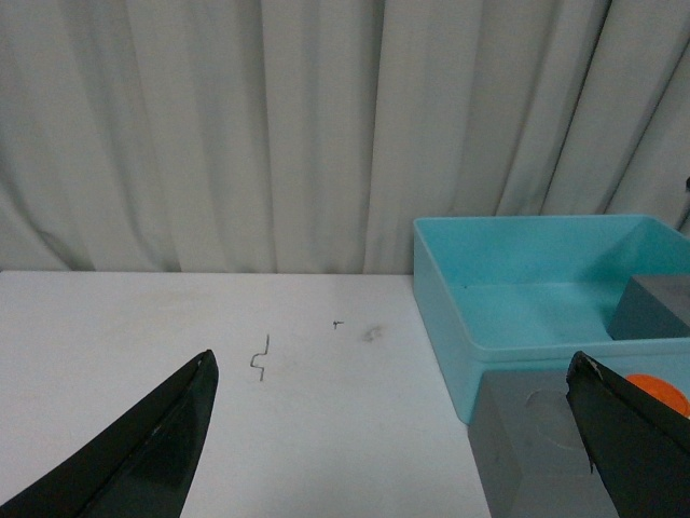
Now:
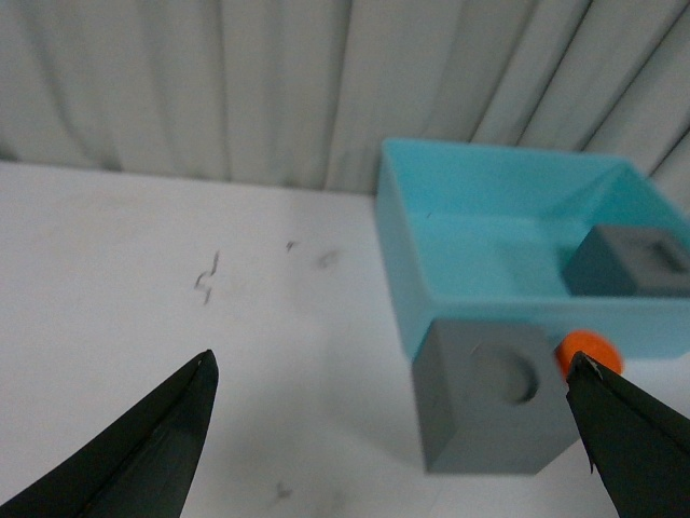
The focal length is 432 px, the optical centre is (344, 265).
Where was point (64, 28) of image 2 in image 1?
[141, 156]
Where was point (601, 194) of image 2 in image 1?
[633, 252]
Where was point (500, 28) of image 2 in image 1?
[506, 115]
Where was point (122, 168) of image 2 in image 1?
[181, 269]
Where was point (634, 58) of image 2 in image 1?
[633, 126]
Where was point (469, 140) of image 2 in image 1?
[494, 214]
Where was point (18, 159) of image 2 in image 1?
[95, 268]
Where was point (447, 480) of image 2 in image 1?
out of view
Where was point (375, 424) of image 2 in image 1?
[438, 490]
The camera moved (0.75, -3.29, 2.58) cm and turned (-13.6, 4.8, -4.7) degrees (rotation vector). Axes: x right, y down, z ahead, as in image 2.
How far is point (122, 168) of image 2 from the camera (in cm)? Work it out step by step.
Match in image 1: (181, 269)
Lens distortion: small
Without the rotation = (181, 269) rotated by (13.6, -4.8, 4.7) degrees = (137, 147)
Disparity in y = 147 − 168 = -21 px
Pixels from centre = 147 − 265 = -118 px
Depth = (focal length × move down − pixels from centre × move ahead) ÷ disparity = (432 × (-3.29) − (-118) × 2.58) ÷ (-21) = (-1421.28 − (-304.44)) ÷ (-21) = -1116.84 ÷ (-21) = 53.2 cm
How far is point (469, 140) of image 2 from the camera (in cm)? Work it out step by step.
Match in image 1: (494, 214)
Lens distortion: small
Without the rotation = (494, 214) rotated by (13.6, -4.8, 4.7) degrees = (469, 120)
Disparity in y = 120 − 140 = -20 px
Pixels from centre = 120 − 265 = -145 px
Depth = (focal length × move down − pixels from centre × move ahead) ÷ disparity = (432 × (-3.29) − (-145) × 2.58) ÷ (-20) = (-1421.28 − (-374.1)) ÷ (-20) = -1047.18 ÷ (-20) = 52.4 cm
